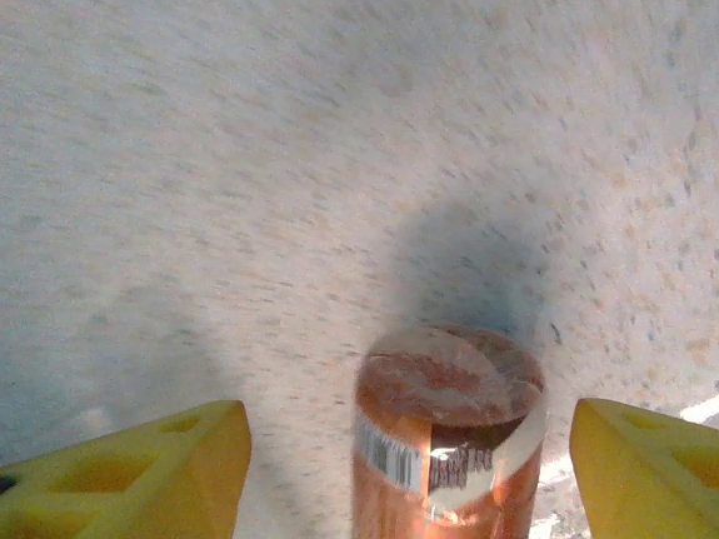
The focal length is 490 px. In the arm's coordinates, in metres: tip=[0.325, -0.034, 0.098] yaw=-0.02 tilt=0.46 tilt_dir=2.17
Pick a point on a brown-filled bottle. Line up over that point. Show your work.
Brown-filled bottle: pixel (452, 410)
Going straight down, the gripper lands at: (464, 337)
Error right in the image ~ 0.001 m
Error up in the image ~ -0.012 m
Image right, in the arm's axes = (cos(yaw), sin(yaw)) = (cos(-0.02), sin(-0.02)) = (1.000, -0.020)
Image up, in the arm's axes = (-sin(yaw), cos(yaw)) = (0.020, 1.000)
Move = error right * image right + error up * image up = 0.001 * (1.000, -0.020) + (-0.012) * (0.020, 1.000) = (0.001, -0.012) m
Goal = tip + move = (0.325, -0.034) + (0.001, -0.012) = (0.326, -0.046) m
Distance to move = sqrt(0.001**2 + (-0.012)**2) = 0.012 m
Lined up before the move (within 0.02 m)? 0.012 < 0.02, so yes
